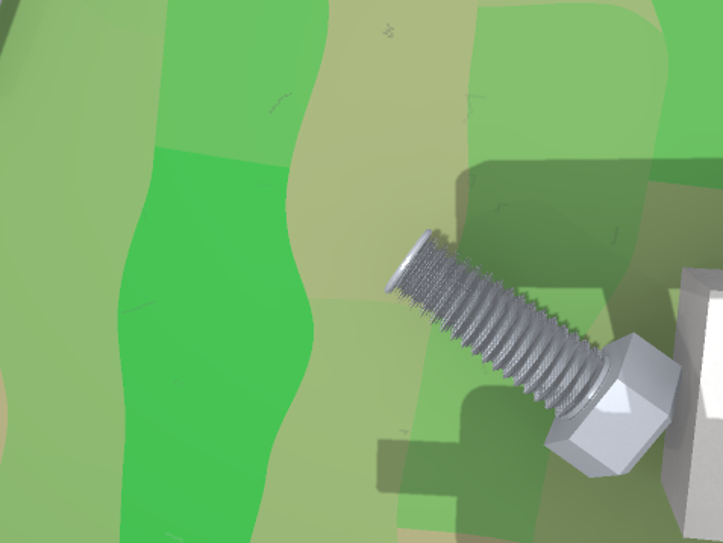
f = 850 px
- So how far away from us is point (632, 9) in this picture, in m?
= 0.205
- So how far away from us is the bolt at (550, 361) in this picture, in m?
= 0.197
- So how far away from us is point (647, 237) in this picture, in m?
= 0.213
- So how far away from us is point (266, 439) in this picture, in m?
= 0.241
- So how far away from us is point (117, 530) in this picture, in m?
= 0.254
